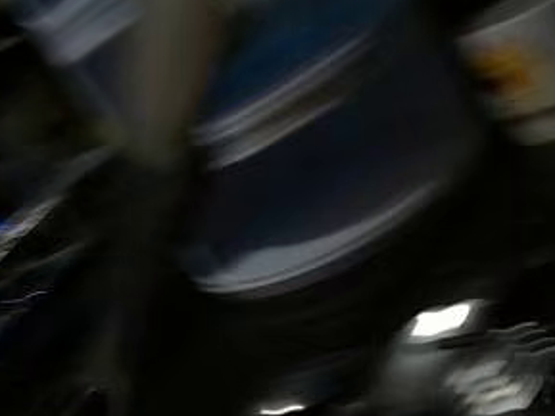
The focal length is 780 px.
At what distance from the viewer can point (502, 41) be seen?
456 millimetres

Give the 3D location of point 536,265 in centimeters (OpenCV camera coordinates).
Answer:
(11.6, 2.6, 34.9)

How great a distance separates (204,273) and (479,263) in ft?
0.752

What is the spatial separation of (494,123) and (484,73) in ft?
0.178

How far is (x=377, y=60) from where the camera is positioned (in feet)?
1.543

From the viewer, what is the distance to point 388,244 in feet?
1.573

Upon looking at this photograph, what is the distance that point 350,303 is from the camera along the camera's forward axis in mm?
436

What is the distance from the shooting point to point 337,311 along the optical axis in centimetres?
43.9

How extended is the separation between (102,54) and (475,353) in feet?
0.997

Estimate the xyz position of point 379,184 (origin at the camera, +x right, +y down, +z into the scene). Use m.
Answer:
(0.063, -0.014, 0.489)

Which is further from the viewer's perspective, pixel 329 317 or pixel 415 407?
pixel 329 317

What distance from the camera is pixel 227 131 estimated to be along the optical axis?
1.538ft

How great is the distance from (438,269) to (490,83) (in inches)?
5.36

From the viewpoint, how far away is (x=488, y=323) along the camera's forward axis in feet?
1.028

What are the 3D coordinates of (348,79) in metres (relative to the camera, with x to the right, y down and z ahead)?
(0.041, -0.074, 0.460)

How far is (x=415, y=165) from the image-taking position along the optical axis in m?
0.492

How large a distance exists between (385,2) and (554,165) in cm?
14.6

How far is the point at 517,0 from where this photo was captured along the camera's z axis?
19.66 inches
